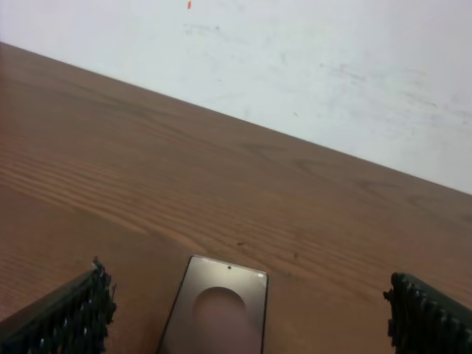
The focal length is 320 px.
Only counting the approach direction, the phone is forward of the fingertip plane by ten centimetres.
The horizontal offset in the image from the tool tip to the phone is three centimetres to the left.
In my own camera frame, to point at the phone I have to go down.
